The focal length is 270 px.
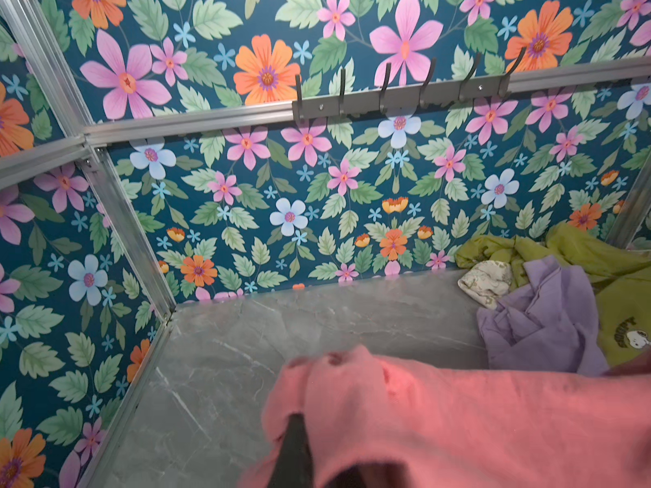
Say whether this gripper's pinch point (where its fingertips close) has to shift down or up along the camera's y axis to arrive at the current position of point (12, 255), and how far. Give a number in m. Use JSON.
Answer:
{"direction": "up", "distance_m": 0.036}

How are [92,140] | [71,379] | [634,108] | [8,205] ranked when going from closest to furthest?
1. [8,205]
2. [71,379]
3. [92,140]
4. [634,108]

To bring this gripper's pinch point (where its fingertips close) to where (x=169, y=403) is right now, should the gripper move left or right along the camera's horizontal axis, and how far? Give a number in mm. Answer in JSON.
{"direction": "left", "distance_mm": 276}

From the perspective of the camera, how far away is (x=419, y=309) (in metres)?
0.61

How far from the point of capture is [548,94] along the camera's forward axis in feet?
1.92

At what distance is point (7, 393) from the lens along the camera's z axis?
0.35 m

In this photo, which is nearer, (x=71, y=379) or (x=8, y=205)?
(x=8, y=205)

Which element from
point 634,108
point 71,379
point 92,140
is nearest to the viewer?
point 71,379

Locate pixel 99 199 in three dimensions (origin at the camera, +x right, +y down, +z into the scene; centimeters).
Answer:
(-47.1, -8.7, 55.6)

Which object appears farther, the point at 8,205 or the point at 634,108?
the point at 634,108

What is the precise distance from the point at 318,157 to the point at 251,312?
370 mm

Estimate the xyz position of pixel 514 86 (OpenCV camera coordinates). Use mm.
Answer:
(378, -295, 557)

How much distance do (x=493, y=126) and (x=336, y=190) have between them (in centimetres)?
36.5

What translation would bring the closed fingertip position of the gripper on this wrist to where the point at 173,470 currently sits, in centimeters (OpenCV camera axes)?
(-22.2, 26.1, 30.0)

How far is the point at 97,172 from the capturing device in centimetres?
53.6

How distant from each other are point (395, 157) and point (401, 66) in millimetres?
164

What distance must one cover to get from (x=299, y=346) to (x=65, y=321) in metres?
0.41

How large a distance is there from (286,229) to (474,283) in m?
0.44

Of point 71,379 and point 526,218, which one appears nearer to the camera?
point 71,379

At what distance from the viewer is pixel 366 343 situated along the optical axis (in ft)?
1.80

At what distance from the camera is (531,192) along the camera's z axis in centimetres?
68.6

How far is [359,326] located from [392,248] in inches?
9.19

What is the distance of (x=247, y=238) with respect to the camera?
67.2 centimetres

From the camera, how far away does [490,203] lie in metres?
0.69

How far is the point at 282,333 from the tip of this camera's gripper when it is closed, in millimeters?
519

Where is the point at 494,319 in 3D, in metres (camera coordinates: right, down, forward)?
(0.315, 0.133, 0.516)

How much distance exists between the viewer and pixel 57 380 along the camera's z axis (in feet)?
1.39
